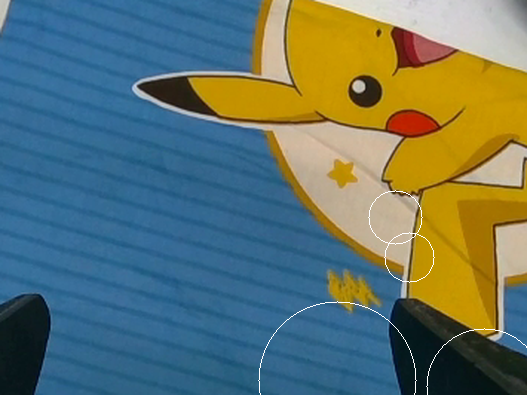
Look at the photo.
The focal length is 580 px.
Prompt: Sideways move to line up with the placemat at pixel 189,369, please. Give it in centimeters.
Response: left 2 cm

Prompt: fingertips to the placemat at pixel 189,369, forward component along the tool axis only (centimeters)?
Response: ~6 cm

